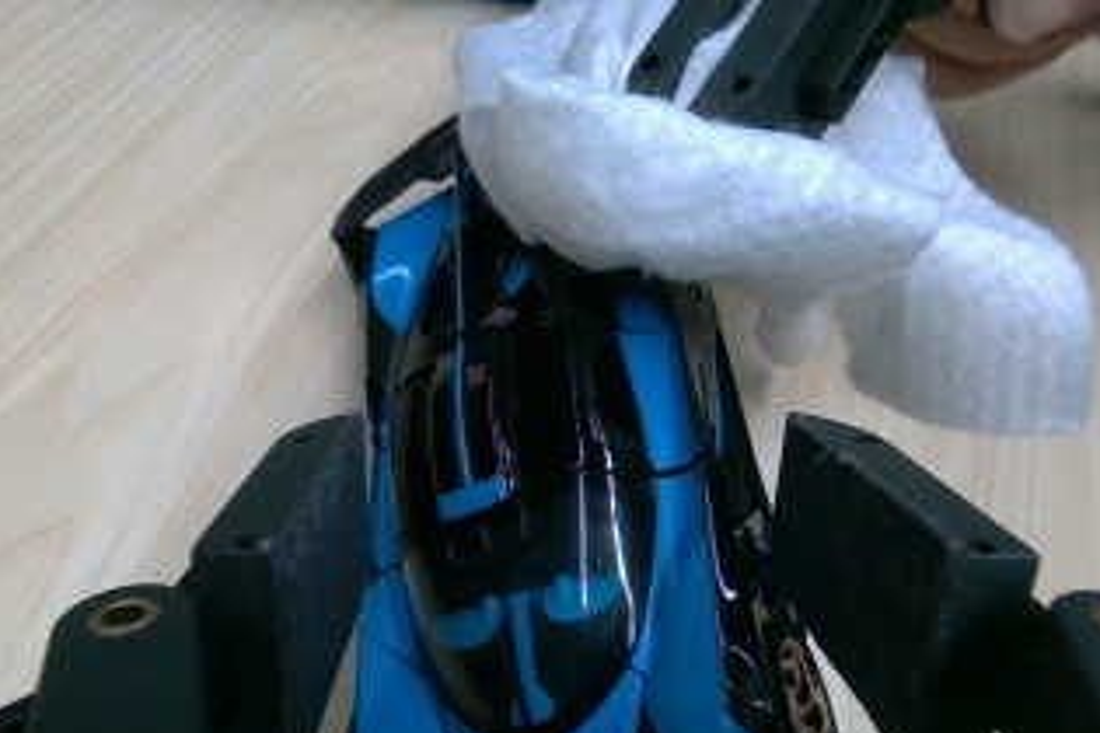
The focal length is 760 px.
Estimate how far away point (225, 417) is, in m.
0.164
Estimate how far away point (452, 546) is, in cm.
9.5
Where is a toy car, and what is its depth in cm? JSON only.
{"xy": [591, 689], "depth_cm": 8.8}
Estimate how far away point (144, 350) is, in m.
0.171
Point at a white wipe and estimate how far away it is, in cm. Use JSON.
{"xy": [846, 218], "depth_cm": 8.4}
